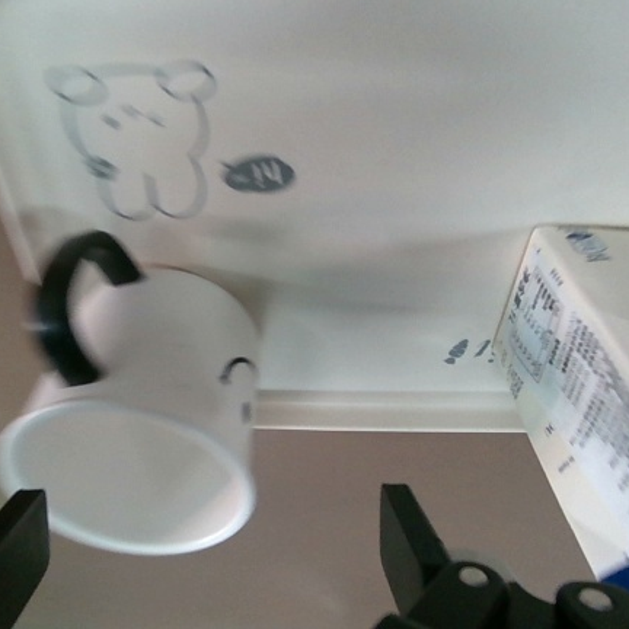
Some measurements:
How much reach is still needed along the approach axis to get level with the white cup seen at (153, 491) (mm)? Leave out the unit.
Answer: 66
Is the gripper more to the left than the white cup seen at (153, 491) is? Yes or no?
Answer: No
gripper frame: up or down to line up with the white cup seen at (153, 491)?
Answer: down
